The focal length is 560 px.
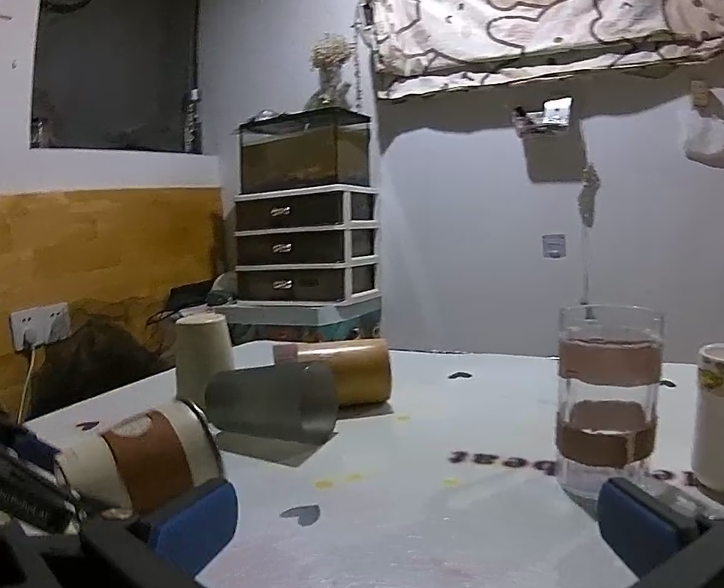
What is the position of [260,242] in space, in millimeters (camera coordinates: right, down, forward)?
(-259, -134, 1418)

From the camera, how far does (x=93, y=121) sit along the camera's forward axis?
4.485 feet

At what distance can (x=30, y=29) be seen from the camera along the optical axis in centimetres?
108.9

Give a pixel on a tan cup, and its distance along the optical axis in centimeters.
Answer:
[355, 374], 57.2 centimeters

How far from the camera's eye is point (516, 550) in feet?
0.98

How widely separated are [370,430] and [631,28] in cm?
112.3

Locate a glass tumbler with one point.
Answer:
[609,398]

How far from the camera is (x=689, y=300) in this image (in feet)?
3.75

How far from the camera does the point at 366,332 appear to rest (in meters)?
1.46

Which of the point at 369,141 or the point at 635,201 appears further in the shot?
the point at 369,141

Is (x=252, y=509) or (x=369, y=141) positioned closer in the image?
(x=252, y=509)

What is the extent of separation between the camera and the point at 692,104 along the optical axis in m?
1.08

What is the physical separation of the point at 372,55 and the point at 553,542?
4.571ft

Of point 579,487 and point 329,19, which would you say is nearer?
point 579,487

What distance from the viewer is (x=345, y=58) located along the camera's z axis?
1404 millimetres

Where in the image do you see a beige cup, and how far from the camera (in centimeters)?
(203, 354), 57.2 centimeters

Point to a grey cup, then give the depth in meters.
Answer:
(271, 402), 0.487 meters

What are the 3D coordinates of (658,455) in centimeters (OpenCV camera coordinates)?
(24.3, 13.1, 40.1)

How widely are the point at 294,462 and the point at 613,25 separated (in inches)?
47.14

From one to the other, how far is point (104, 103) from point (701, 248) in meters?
1.59

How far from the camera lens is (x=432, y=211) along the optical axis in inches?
56.41
